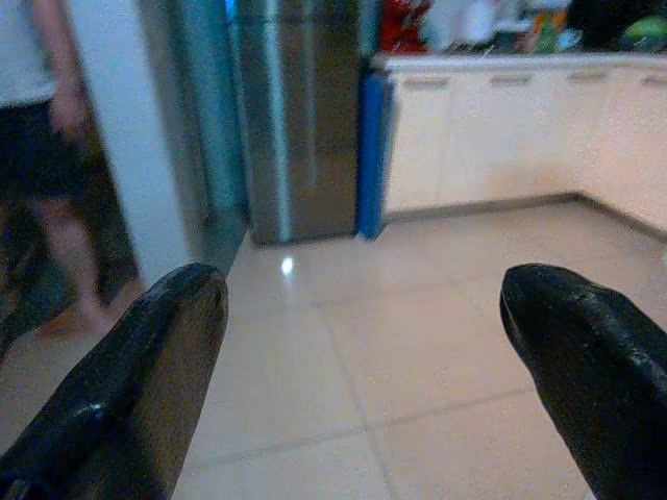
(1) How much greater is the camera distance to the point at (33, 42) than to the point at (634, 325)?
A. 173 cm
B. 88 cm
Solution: B
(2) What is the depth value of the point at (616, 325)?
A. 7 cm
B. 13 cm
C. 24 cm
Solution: A
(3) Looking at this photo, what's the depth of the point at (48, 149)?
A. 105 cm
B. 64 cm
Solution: A
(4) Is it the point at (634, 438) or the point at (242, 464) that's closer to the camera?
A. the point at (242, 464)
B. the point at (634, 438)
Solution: B
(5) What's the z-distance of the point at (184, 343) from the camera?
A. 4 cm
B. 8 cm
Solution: B
